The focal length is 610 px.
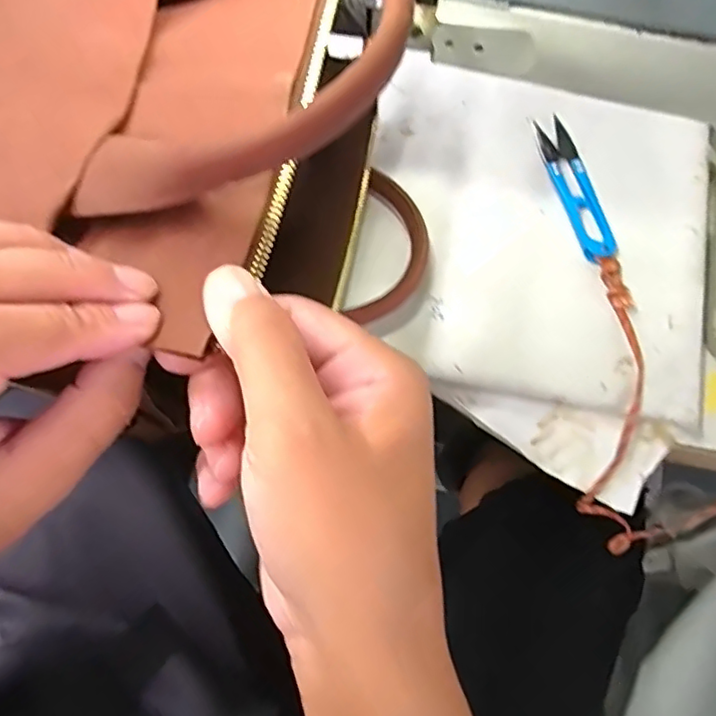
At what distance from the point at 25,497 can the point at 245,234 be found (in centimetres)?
11.0

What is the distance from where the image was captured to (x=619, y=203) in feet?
1.190

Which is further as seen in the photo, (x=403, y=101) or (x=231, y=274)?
(x=403, y=101)

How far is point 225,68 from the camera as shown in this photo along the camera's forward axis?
0.232m

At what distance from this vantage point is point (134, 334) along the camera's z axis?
0.603 ft

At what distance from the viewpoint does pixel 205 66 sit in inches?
9.23

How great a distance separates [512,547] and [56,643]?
32.3cm

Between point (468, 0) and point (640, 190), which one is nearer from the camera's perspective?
point (468, 0)

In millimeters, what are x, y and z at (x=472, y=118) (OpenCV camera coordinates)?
(73, -153, 388)

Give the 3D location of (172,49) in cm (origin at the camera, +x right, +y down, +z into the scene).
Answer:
(-7.3, -12.2, 24.0)

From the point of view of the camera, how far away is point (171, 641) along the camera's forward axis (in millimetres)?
389

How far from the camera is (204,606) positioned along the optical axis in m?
0.403

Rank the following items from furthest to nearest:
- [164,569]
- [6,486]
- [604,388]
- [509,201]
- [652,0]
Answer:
[164,569] > [509,201] > [604,388] > [652,0] > [6,486]

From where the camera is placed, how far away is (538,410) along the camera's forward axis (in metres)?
0.346

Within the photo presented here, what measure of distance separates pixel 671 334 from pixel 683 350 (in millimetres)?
11

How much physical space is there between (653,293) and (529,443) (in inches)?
4.28

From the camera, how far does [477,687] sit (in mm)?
431

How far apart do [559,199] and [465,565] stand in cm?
29.0

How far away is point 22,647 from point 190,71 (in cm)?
34.8

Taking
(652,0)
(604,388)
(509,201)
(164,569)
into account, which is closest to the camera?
(652,0)

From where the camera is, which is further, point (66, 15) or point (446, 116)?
point (446, 116)

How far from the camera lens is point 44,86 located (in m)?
0.247

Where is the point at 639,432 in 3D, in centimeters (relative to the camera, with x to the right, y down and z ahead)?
(15.8, 4.2, 34.1)
